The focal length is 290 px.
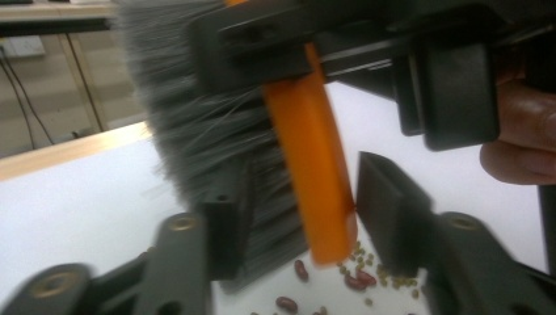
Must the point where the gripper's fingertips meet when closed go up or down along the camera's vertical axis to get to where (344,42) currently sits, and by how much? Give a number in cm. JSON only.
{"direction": "up", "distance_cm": 3.2}

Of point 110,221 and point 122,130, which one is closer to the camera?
point 110,221

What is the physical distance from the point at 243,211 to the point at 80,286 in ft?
0.15

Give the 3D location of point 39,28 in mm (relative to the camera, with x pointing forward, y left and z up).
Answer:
(791, 667, 362)

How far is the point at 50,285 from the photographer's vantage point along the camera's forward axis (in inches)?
2.51

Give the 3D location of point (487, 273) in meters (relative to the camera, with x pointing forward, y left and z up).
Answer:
(0.063, -0.047, -0.026)

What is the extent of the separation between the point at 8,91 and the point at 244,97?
1375 millimetres

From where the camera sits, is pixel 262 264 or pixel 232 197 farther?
pixel 262 264

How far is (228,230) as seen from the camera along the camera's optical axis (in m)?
0.09

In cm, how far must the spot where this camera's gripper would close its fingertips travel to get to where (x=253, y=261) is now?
4.1

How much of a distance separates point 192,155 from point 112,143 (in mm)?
360

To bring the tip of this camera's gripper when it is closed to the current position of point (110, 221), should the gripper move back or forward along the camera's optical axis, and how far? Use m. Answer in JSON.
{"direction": "forward", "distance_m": 0.143}

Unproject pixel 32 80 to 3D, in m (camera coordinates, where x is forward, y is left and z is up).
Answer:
(1.086, 0.947, 0.296)

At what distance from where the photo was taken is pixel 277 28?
2.50 inches

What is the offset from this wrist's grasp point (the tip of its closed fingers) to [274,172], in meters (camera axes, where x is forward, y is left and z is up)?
(0.002, 0.011, 0.001)

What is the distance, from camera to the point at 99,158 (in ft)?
1.12

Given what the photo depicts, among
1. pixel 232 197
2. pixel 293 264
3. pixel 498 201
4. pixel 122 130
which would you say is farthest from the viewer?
pixel 122 130

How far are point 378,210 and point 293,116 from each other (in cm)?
4.8

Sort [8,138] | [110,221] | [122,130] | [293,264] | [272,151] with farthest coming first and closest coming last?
[8,138] > [122,130] > [110,221] > [293,264] > [272,151]

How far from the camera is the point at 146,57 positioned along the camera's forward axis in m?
0.09

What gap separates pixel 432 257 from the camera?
0.269 feet

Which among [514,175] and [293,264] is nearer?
[514,175]

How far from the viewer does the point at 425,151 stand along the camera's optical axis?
14.42 inches

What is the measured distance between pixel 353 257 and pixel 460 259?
0.542 ft

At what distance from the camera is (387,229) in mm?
92

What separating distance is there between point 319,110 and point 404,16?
29mm

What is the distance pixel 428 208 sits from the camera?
0.283 feet
